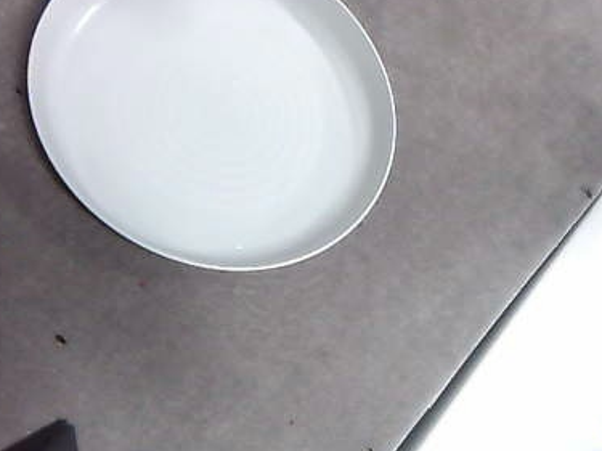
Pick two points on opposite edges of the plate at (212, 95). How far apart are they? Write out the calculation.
Actual span: about 18.9 cm
Edges: (41, 16), (383, 187)
Span in the image = sqrt((383 - 41)^2 + (187 - 16)^2) = 382 px
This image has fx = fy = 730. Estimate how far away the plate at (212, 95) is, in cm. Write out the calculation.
Depth = focal length * actual span / span in the image = 730 * 18.9 / 382 = 36.1 cm
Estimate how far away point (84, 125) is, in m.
0.353
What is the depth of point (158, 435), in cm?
33.0
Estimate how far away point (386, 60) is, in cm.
43.6
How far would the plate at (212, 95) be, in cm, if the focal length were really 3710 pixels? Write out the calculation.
Depth = focal length * actual span / span in the image = 3710 * 18.9 / 382 = 183.6 cm
